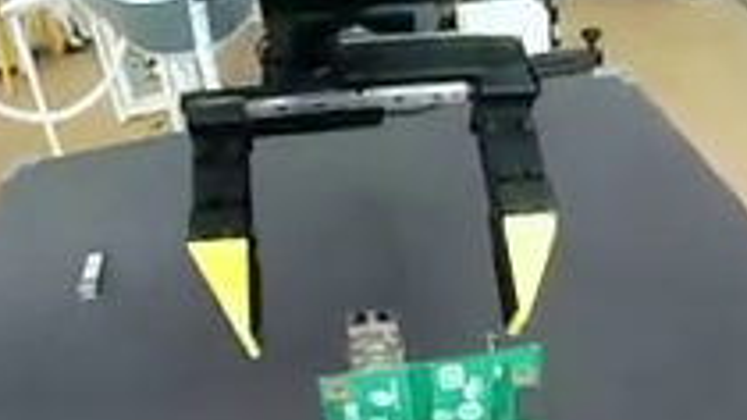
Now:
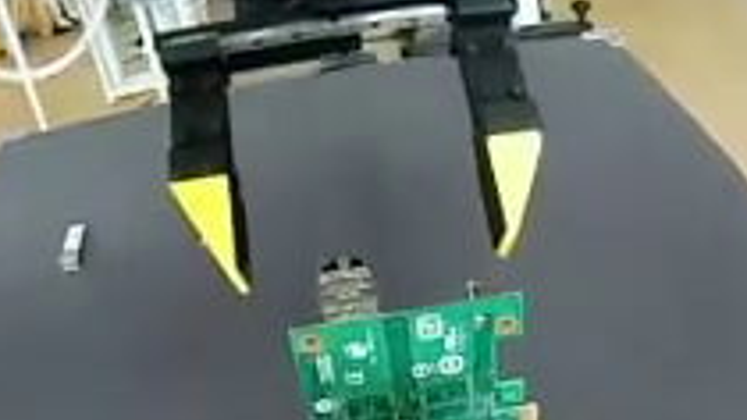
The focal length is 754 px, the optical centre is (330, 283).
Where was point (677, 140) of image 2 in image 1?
[686, 179]
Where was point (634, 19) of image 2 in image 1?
[645, 46]
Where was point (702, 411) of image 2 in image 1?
out of view
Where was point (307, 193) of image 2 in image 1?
[324, 244]
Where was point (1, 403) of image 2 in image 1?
out of view
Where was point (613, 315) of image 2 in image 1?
[622, 354]
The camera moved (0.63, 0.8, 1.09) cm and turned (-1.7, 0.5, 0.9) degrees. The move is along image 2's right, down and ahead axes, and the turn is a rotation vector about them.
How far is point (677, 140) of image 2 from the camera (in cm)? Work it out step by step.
In image 1: (686, 179)
Lens distortion: too large to triangulate
Depth by eye: about 53.0 cm
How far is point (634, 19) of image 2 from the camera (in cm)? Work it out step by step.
In image 1: (645, 46)
Lens distortion: too large to triangulate
Depth by eye: about 278.2 cm
